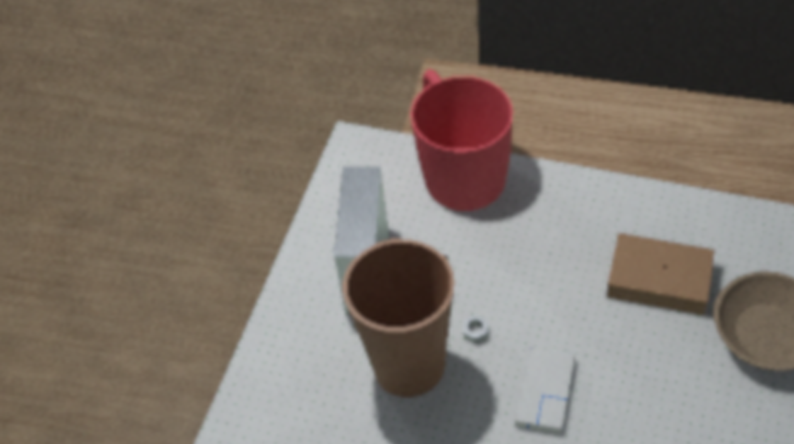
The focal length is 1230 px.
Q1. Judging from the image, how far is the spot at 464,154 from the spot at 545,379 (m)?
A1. 0.192

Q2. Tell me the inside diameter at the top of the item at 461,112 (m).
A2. 0.081

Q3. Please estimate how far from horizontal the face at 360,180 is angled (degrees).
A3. 0

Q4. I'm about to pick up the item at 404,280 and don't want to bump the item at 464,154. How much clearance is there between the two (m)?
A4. 0.114

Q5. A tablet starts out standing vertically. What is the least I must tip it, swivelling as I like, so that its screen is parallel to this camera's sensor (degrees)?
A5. 52

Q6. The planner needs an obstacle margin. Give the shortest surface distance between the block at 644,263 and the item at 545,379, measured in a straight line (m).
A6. 0.065

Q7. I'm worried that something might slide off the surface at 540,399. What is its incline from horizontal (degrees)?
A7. 0

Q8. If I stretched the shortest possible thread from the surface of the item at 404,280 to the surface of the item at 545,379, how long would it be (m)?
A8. 0.062

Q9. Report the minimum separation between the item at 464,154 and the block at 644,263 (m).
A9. 0.110

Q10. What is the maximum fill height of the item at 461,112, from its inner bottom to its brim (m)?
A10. 0.084

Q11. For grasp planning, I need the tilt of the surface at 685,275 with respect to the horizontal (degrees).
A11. 0

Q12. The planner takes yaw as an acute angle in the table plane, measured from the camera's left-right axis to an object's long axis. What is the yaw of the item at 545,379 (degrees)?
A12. 76

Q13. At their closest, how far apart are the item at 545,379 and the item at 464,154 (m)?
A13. 0.148

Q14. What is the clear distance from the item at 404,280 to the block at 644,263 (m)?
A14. 0.139

